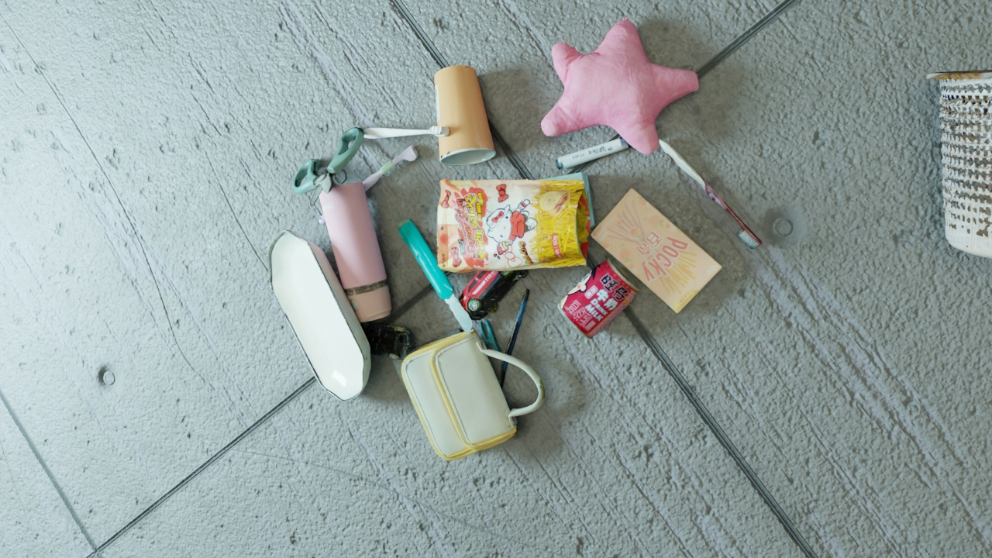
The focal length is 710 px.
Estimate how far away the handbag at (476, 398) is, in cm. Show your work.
Opposite edges: (423, 428), (541, 378)
Actual size across the view ≈ 17.8 cm
Size in pixels = sqrt((541 - 423)^2 + (428 - 378)^2) = 128 px
Depth = focal length * actual size / size in pixels = 710 * 17.8 / 128 = 98.7 cm
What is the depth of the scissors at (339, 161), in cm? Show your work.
Opposite edges: (350, 128), (305, 193)
Actual size across the view ≈ 11.3 cm
Size in pixels = sqrt((350 - 305)^2 + (193 - 128)^2) = 79 px
Depth = focal length * actual size / size in pixels = 710 * 11.3 / 79 = 101.6 cm
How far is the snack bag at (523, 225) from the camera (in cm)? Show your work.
Opposite edges: (437, 224), (590, 224)
Actual size across the view ≈ 20.0 cm
Size in pixels = 590 - 437 = 153 px
Depth = focal length * actual size / size in pixels = 710 * 20.0 / 153 = 92.8 cm
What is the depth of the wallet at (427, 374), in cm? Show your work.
Opposite edges: (441, 338), (428, 427)
Actual size across the view ≈ 13.1 cm
Size in pixels = sqrt((441 - 428)^2 + (427 - 338)^2) = 90 px
Depth = focal length * actual size / size in pixels = 710 * 13.1 / 90 = 103.3 cm
